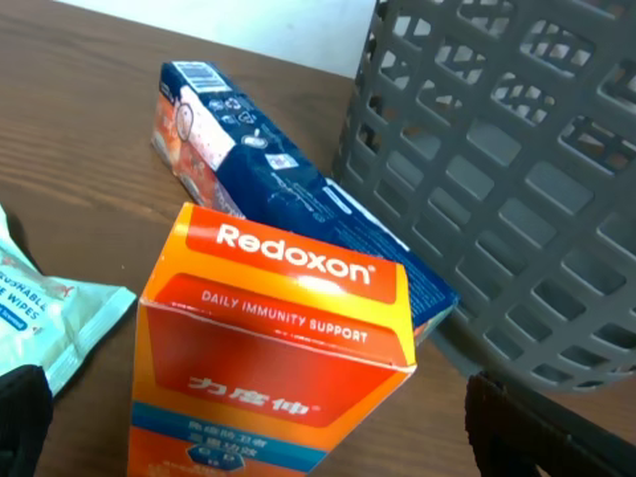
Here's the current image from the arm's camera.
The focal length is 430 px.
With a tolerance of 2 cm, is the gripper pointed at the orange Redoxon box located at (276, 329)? Yes.
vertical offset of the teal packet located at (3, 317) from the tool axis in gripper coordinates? 4.8 cm down.
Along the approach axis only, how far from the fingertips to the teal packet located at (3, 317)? About 9.1 cm.
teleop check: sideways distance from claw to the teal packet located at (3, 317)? 11.7 cm to the left.
